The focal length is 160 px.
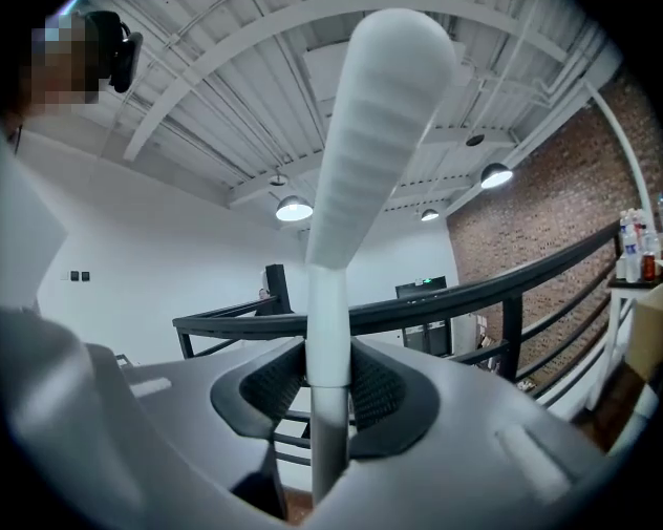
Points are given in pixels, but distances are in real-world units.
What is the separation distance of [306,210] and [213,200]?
1.775 m

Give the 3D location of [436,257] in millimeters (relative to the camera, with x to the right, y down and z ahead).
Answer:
(3733, -232, 5039)

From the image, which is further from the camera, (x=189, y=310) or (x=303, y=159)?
(x=303, y=159)

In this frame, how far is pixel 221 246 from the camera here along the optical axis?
244.8 centimetres

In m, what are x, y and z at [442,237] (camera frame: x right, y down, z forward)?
(3.984, -0.947, 5.008)

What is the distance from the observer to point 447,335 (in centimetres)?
522.0

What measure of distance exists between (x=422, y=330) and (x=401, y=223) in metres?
4.138

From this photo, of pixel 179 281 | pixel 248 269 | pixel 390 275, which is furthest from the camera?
pixel 390 275

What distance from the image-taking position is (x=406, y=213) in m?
5.236

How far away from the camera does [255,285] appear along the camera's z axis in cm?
320.6

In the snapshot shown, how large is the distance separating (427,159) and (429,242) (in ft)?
10.461

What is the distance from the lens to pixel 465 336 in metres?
4.404

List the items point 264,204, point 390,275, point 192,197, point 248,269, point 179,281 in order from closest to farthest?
point 179,281
point 192,197
point 248,269
point 264,204
point 390,275

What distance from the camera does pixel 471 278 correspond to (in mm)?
4254

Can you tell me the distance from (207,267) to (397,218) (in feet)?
18.386

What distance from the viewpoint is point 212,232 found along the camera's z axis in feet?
7.412

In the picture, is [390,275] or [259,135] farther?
[390,275]

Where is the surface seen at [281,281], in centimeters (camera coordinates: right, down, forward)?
(-56.3, 19.3, 174.2)

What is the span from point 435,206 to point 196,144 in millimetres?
6689

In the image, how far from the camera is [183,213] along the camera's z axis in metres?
1.710

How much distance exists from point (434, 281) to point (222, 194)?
6.751 metres

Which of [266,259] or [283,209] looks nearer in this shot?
[283,209]

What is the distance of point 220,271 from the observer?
93.50 inches
